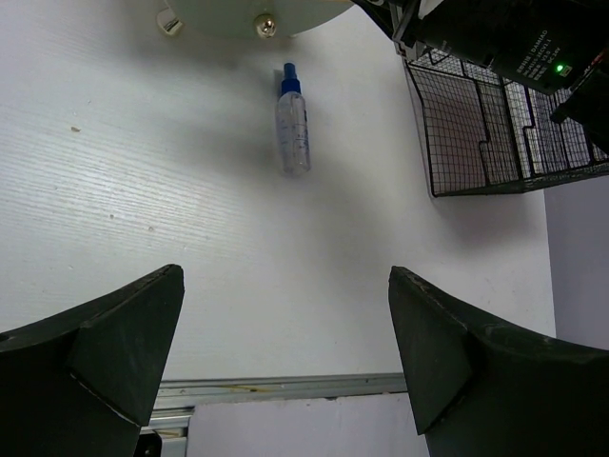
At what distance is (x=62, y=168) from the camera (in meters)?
0.310

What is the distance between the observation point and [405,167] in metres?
0.549

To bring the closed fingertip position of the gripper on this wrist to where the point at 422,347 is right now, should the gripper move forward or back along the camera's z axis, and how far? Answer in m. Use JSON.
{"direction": "back", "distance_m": 0.042}

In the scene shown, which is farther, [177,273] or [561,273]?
[561,273]

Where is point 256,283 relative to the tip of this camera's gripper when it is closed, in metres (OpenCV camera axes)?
(-0.037, 0.037, 0.242)

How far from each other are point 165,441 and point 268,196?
0.833ft

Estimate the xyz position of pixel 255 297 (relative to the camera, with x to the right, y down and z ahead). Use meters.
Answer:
(-0.043, 0.068, 0.389)

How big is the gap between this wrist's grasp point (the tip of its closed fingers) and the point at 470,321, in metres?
0.077

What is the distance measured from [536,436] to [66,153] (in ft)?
1.179

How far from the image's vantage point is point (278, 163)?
0.428 metres

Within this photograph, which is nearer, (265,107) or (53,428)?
(53,428)

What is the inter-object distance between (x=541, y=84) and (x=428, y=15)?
9.5 centimetres

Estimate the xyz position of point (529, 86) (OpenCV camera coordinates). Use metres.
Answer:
(0.171, -0.107, 0.272)

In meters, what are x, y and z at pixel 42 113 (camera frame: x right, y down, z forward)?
(-0.212, -0.099, 0.308)

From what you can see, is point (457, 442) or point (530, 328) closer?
point (457, 442)

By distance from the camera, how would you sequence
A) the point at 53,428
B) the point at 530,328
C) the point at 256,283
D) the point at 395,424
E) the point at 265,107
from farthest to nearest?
the point at 530,328, the point at 395,424, the point at 265,107, the point at 256,283, the point at 53,428

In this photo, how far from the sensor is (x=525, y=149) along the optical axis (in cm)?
75.5

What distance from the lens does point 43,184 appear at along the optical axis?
301 mm

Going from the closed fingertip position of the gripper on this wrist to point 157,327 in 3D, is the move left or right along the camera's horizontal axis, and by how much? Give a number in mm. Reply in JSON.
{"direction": "left", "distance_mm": 41}

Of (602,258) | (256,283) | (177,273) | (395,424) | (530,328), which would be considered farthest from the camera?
(602,258)

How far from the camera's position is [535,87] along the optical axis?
10.62 inches

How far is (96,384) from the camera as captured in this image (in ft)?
0.285

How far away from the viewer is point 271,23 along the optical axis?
14.41 inches

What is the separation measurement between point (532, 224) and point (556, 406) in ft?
2.656

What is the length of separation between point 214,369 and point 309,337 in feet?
0.370

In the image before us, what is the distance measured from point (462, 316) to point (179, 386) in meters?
0.310

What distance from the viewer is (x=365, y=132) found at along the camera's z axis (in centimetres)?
51.4
